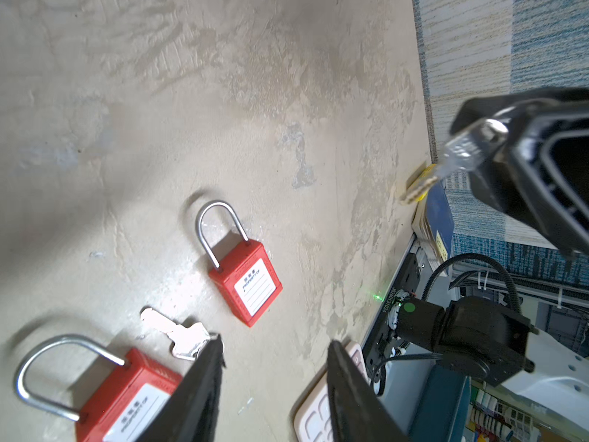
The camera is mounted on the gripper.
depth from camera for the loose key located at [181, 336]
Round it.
16 cm.
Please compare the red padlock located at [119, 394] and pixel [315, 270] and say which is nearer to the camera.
The red padlock located at [119, 394] is closest.
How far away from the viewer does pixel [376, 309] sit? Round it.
It's roughly 38 cm from the lens.
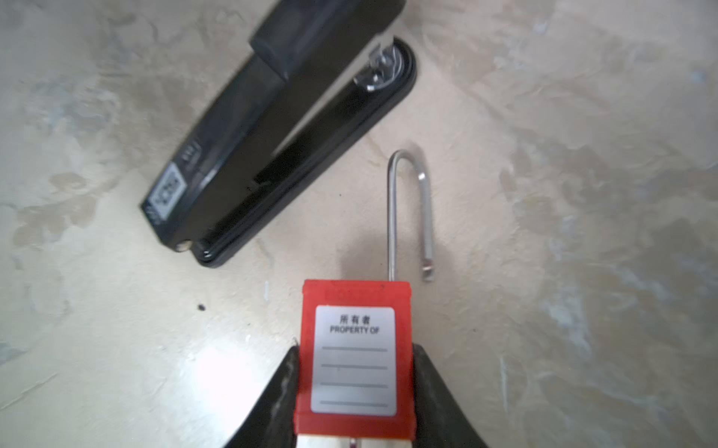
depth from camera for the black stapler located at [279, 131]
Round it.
11 cm.
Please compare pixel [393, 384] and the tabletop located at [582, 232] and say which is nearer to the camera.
Pixel [393, 384] is closest.
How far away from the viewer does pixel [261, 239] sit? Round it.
It's roughly 14 cm from the lens.
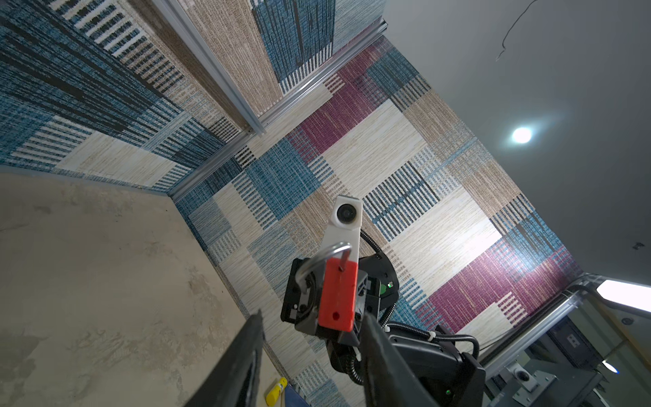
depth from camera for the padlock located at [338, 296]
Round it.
14 cm.
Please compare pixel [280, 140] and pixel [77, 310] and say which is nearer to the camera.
Pixel [77, 310] is closest.
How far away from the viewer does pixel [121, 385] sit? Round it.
It's roughly 34 cm from the lens.
